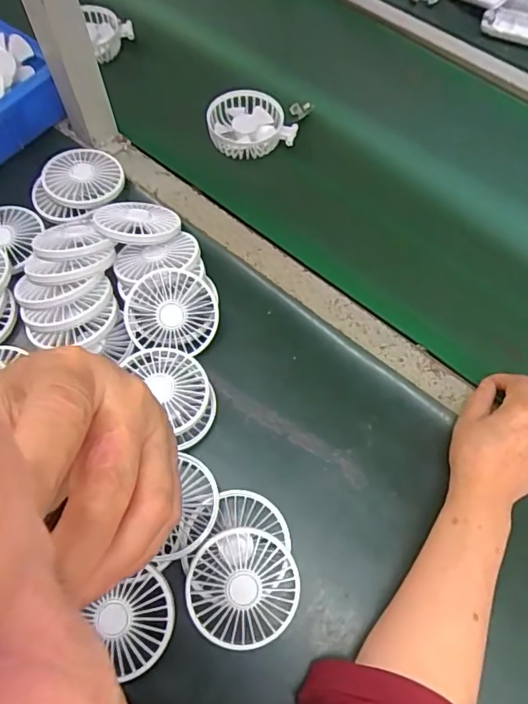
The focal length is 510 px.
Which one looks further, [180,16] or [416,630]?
[180,16]

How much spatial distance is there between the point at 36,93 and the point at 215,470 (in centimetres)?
49.1

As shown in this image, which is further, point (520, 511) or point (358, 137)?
point (358, 137)

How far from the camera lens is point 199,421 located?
1.541ft

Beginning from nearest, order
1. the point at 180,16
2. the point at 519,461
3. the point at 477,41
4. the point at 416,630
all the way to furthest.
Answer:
1. the point at 416,630
2. the point at 519,461
3. the point at 477,41
4. the point at 180,16

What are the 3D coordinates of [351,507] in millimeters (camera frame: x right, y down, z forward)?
(76, 135, 445)

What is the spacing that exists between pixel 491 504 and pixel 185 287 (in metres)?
0.333

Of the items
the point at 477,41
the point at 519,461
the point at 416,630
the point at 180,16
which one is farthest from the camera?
the point at 180,16

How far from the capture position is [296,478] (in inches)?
18.00

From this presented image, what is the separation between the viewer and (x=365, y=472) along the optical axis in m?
0.460

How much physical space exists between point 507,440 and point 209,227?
14.54 inches

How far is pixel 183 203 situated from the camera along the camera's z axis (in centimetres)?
59.2

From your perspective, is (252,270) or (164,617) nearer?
(164,617)

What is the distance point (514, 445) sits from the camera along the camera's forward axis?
41.3cm

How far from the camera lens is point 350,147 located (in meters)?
0.651

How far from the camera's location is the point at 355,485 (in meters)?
0.455

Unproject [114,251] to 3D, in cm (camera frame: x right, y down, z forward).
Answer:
(-15.4, -10.4, 52.9)

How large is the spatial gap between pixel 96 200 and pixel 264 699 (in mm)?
509

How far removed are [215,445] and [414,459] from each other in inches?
7.04

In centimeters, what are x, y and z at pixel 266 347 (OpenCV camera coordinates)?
(0.3, -0.5, 51.7)

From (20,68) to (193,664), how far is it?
656 mm

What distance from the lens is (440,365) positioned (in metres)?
0.500

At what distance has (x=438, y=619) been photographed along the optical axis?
1.197 feet
